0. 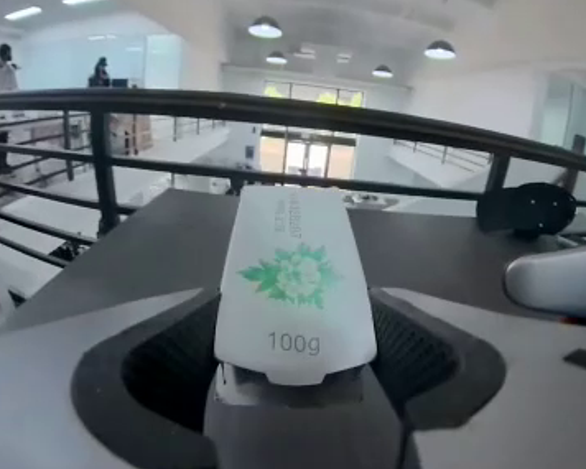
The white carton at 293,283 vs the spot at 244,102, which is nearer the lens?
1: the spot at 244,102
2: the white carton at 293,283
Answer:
2
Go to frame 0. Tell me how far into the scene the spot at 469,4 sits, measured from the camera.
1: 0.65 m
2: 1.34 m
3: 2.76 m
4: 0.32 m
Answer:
3
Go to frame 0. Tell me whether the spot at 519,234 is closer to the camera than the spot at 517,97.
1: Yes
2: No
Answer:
1
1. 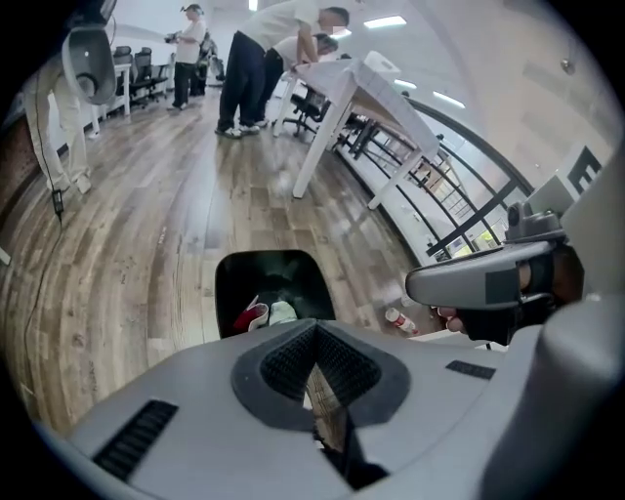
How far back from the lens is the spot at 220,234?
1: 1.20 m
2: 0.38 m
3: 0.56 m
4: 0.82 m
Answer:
3
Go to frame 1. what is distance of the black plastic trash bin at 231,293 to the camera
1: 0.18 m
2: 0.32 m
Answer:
2
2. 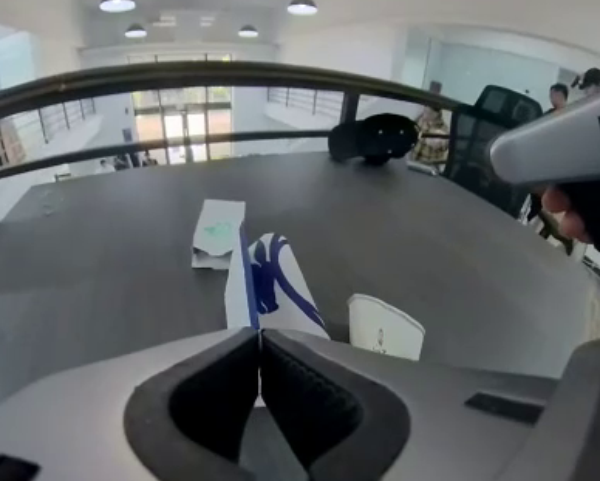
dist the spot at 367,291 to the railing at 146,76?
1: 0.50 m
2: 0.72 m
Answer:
2
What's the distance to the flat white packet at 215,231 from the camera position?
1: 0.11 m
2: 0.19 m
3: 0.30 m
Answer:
3
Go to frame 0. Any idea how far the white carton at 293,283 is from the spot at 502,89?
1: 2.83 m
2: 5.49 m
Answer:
2
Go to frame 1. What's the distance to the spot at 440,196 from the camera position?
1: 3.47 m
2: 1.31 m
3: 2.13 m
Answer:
1
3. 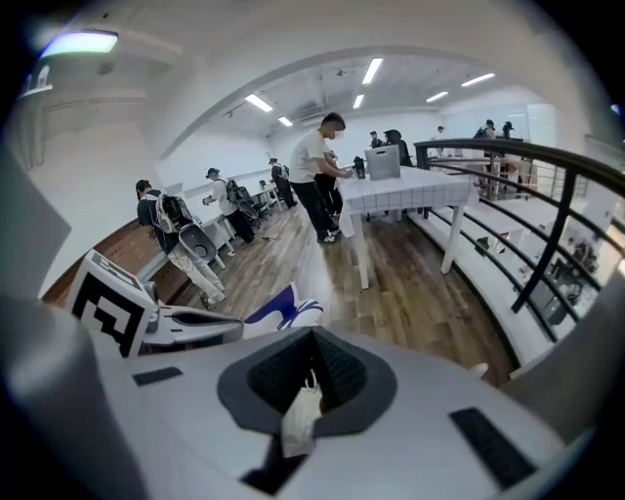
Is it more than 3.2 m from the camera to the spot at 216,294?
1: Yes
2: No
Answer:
2
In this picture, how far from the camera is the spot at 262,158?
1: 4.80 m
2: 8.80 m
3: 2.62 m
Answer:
1
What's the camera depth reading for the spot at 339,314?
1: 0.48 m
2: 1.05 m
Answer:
2
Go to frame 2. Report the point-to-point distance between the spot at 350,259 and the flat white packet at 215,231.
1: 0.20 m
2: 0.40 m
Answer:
1
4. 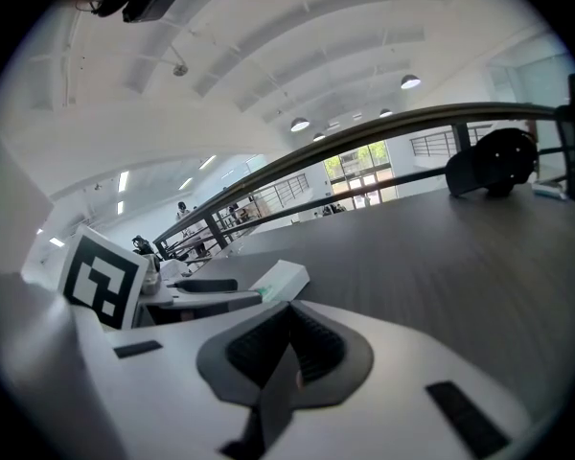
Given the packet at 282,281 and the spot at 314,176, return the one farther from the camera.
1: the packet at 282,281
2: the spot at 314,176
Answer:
2
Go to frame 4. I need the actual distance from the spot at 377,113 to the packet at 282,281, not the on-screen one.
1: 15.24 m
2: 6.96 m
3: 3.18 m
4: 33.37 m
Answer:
2
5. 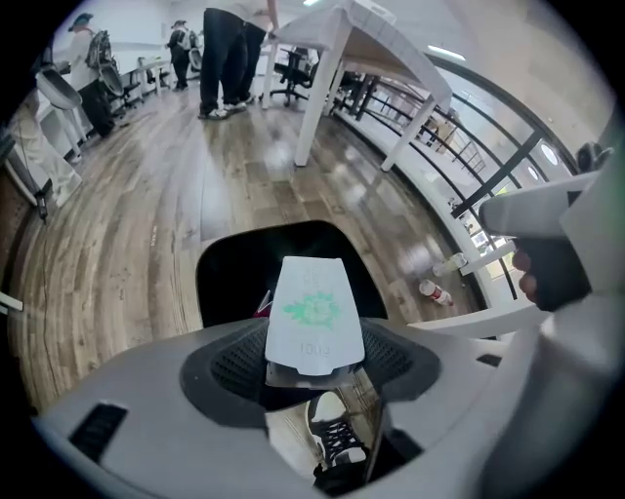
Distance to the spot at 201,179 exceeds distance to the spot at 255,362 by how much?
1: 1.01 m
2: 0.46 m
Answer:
2
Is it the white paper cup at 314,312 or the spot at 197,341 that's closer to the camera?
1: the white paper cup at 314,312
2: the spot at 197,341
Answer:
2
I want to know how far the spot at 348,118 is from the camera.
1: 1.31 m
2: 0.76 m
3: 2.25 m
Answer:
1
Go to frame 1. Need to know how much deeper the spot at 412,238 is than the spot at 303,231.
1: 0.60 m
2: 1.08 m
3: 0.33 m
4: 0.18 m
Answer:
3
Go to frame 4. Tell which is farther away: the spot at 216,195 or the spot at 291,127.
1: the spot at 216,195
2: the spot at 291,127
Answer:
2
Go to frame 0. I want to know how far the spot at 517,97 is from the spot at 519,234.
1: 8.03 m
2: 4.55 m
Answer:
2
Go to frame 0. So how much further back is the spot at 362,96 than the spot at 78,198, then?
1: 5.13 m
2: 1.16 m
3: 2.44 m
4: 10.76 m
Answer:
1
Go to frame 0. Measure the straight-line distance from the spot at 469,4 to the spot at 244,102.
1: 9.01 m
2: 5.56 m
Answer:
2
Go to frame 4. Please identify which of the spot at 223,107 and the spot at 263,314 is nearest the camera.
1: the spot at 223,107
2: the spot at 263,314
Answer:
2
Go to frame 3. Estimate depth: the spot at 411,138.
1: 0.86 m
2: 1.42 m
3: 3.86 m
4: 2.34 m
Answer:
3
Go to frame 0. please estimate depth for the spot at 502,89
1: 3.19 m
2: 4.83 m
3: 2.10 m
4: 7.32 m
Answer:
1
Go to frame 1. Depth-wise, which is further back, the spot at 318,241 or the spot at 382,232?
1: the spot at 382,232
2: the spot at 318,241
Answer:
1
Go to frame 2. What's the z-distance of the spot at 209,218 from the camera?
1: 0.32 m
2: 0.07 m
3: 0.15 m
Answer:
1
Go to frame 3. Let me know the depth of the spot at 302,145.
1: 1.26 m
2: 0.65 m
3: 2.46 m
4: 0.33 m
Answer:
1
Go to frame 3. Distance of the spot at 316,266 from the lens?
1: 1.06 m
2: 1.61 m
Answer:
2
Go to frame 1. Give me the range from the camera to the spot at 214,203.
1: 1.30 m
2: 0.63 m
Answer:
2
